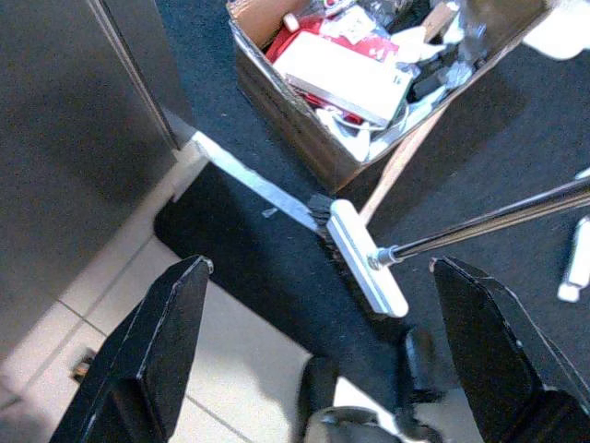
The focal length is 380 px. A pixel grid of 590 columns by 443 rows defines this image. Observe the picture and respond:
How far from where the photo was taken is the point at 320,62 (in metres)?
0.628

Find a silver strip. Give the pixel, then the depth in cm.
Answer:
[259, 189], 71.4 cm

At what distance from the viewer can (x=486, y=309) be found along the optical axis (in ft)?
0.268

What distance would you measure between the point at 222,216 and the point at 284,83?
269mm

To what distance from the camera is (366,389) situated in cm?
68.3

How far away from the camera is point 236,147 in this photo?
0.721 meters

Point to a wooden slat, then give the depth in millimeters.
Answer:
[400,166], 772 millimeters

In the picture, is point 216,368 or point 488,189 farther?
point 488,189

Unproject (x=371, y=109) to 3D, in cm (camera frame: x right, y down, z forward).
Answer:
(11.4, -18.4, 61.2)

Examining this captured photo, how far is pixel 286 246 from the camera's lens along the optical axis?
70.5 centimetres

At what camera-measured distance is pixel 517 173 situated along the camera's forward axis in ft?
2.693

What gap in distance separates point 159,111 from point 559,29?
3.169 ft

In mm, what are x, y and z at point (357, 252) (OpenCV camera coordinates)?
(82, 47, 561)

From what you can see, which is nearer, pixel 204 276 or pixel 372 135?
pixel 204 276

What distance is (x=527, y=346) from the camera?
0.070m

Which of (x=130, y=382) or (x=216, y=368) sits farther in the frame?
(x=216, y=368)

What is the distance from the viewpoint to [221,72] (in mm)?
745

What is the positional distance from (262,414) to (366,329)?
0.241 m

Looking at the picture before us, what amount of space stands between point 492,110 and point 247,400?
0.795m
